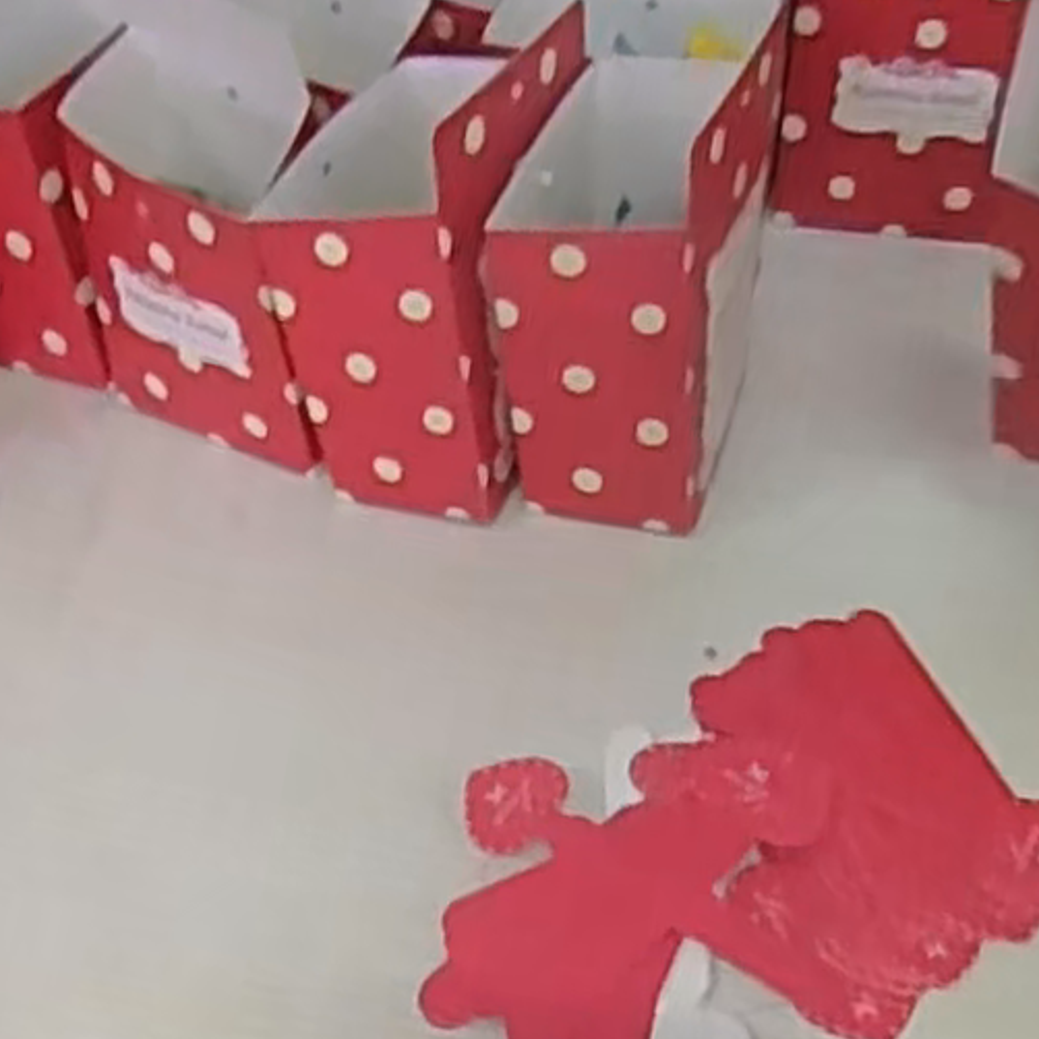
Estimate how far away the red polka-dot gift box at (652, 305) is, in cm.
51.4
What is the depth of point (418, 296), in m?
0.485
